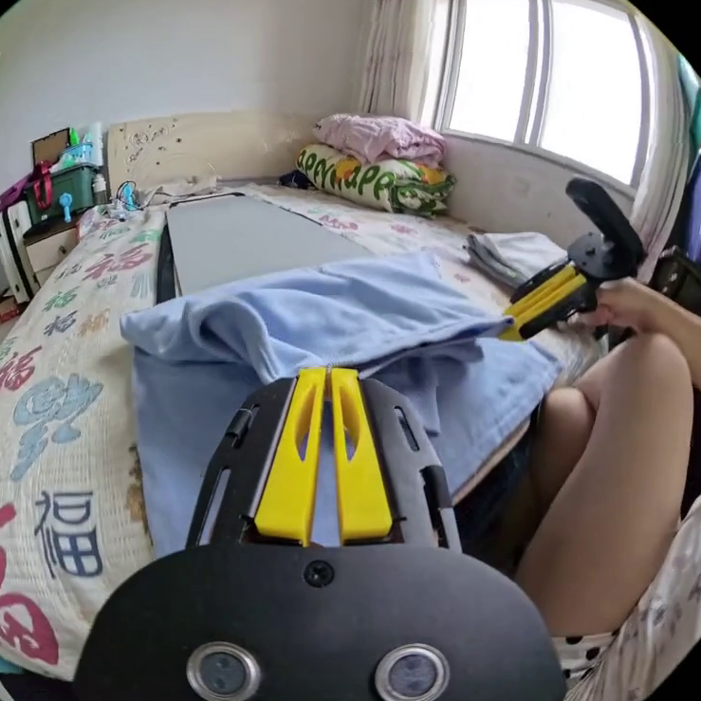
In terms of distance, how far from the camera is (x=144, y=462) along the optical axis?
22.1cm

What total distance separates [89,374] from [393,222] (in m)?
1.44

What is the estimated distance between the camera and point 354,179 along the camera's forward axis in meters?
1.62

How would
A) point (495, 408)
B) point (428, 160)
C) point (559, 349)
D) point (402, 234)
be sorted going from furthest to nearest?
point (428, 160), point (402, 234), point (559, 349), point (495, 408)

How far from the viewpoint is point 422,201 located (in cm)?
170.3

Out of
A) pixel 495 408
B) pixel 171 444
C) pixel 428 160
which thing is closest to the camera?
pixel 171 444

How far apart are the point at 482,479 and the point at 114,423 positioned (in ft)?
1.67

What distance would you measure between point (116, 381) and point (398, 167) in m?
1.84

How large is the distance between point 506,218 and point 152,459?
2132mm

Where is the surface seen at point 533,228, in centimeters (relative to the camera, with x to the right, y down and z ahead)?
(119.9, -80.0, 140.5)

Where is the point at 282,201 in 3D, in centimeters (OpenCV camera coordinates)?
(-40.6, -92.6, 146.7)

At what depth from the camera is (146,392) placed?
285 mm

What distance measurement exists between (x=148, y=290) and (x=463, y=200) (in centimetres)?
209.4

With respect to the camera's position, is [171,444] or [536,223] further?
[536,223]

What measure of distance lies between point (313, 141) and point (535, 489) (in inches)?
121.97

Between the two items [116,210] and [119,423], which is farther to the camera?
[116,210]

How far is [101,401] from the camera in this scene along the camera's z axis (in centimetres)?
27.7

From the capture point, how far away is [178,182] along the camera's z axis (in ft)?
5.77

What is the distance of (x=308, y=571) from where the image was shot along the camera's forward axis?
4.4 cm

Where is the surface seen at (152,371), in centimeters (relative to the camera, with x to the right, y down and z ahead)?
(-27.9, 2.7, 30.9)

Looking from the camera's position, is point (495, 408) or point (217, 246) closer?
point (495, 408)

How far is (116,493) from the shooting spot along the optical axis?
19.4 centimetres

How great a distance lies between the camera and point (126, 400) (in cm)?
28.8
